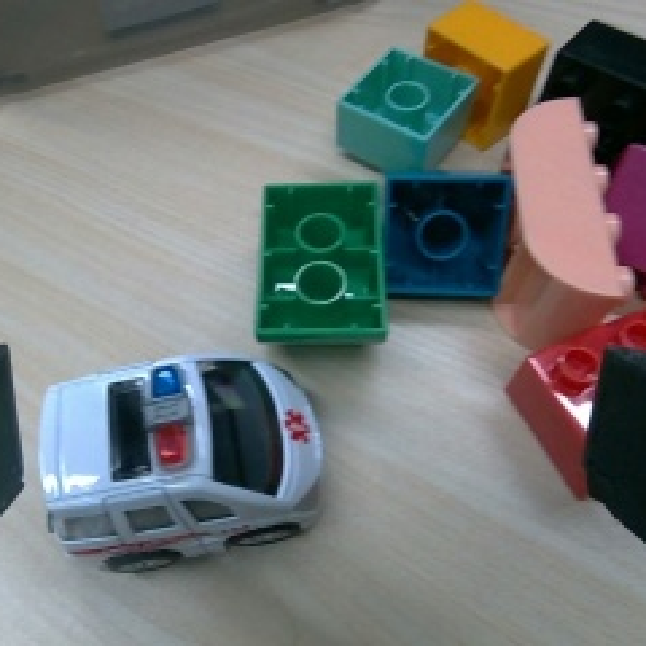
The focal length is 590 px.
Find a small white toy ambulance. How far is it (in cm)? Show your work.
Pixel: (181, 437)
Edge pixels: (44, 485), (319, 434)
Span in pixels = √((319 − 44)² + (485 − 434)²) = 280 px
Actual span ≈ 6.1 cm
Depth = focal length × actual span / span in pixels = 590 × 6.1 / 280 = 12.9 cm
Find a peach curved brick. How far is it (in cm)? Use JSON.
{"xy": [566, 283], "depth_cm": 13.1}
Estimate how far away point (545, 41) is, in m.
0.173
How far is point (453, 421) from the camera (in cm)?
15.1
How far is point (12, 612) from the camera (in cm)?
14.0
